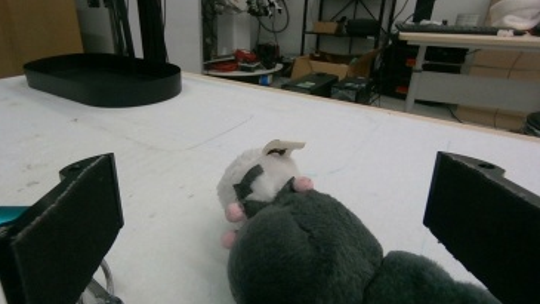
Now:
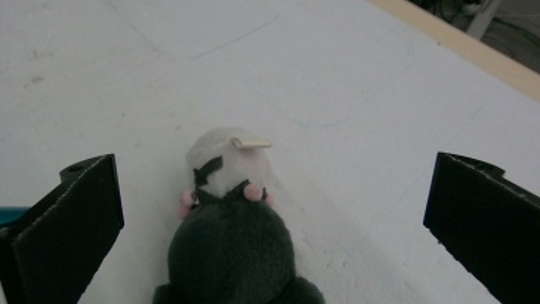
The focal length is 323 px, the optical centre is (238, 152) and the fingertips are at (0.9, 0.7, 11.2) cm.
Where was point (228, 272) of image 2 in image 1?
[315, 244]
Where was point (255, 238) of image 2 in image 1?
[328, 209]
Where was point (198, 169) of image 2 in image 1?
[239, 183]
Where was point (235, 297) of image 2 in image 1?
[335, 272]
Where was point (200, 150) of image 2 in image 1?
[234, 170]
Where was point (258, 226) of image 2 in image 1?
[325, 200]
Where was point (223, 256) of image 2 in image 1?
[302, 231]
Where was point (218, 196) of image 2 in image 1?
[268, 199]
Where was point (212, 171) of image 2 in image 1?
[255, 177]
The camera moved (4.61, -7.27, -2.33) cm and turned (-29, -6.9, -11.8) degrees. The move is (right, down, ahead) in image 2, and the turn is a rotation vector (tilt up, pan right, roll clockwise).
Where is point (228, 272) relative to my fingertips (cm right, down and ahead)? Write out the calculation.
Match in image 1: (315, 244)
Lens distortion: small
Without the rotation = (315, 244) rotated by (29, 6.9, 11.8) degrees = (352, 96)
Parallax in y = 96 − 272 = -176 px
Pixels from centre = 96 − 152 = -56 px
Depth = (focal length × move down − pixels from centre × move ahead) ÷ parallax = (323 × (-7.27) − (-56) × (-2.33)) ÷ (-176) = (-2348.21 − 130.48) ÷ (-176) = -2478.69 ÷ (-176) = 14.1 cm
Right of the camera = (x − centre x) × depth ÷ focal length = (228 − 238) × 14.1 ÷ 323 = -0.4 cm
Down from the camera = (y − centre y) × depth ÷ focal length = (272 − 152) × 14.1 ÷ 323 = 5.2 cm
Offset = (right, down, depth) − fingertips = (-0.4, 5.2, 14.1) − (0.9, 0.7, 11.2) = (-1.3, 4.5, 2.9) cm
Between the fingers? no
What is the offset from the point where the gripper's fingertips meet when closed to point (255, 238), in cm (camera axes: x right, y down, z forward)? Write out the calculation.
Match in image 1: (328, 209)
Lens distortion: small
Without the rotation = (328, 209) rotated by (29, 6.9, 11.8) degrees = (378, 64)
Parallax in y = 64 − 238 = -174 px
Pixels from centre = 64 − 152 = -88 px
Depth = (focal length × move down − pixels from centre × move ahead) ÷ parallax = (323 × (-7.27) − (-88) × (-2.33)) ÷ (-174) = (-2348.21 − 205.04) ÷ (-174) = -2553.25 ÷ (-174) = 14.7 cm
Right of the camera = (x − centre x) × depth ÷ focal length = (255 − 238) × 14.7 ÷ 323 = 0.8 cm
Down from the camera = (y − centre y) × depth ÷ focal length = (238 − 152) × 14.7 ÷ 323 = 3.9 cm
Offset = (right, down, depth) − fingertips = (0.8, 3.9, 14.7) − (0.9, 0.7, 11.2) = (-0.1, 3.2, 3.5) cm
Between the fingers? no
